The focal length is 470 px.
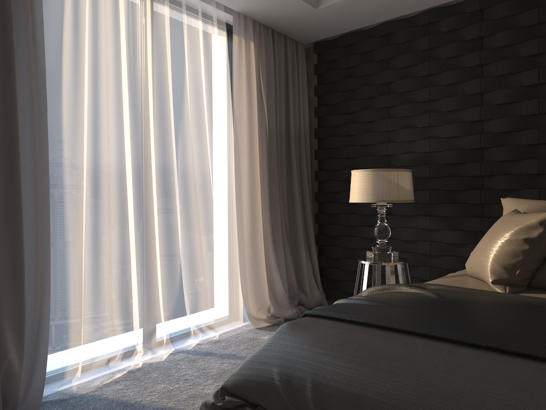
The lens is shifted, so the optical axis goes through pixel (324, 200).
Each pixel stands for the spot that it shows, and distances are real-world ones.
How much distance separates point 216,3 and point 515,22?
2.17 m

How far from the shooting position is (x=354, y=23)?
3935 mm

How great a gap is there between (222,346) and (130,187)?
4.23 feet

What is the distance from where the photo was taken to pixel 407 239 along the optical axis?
3.76 metres

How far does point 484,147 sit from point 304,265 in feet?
5.90

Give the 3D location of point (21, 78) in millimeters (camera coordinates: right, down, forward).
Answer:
(-1488, -595, 2300)

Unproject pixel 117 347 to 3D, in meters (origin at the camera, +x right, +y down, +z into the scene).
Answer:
(-1.25, 0.89, 2.82)

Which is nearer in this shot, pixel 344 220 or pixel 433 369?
pixel 433 369

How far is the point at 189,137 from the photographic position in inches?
128

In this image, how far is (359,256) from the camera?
4.10 m

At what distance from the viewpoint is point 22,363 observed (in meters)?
2.14

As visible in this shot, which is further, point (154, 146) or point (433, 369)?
point (154, 146)

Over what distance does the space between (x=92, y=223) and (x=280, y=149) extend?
181 centimetres

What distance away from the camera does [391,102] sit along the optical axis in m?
3.85

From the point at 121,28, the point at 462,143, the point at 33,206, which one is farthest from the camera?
the point at 462,143

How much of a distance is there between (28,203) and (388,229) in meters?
2.17

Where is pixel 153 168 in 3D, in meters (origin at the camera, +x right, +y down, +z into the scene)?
(-1.08, -0.20, 2.97)

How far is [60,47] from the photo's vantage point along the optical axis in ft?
8.26

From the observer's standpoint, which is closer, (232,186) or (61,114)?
(61,114)

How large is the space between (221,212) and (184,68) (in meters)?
1.08

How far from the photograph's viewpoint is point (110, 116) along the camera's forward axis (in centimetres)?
277

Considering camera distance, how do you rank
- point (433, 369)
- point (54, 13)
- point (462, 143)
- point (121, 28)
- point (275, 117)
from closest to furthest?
point (433, 369) → point (54, 13) → point (121, 28) → point (462, 143) → point (275, 117)

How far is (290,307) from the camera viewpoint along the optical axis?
392 cm
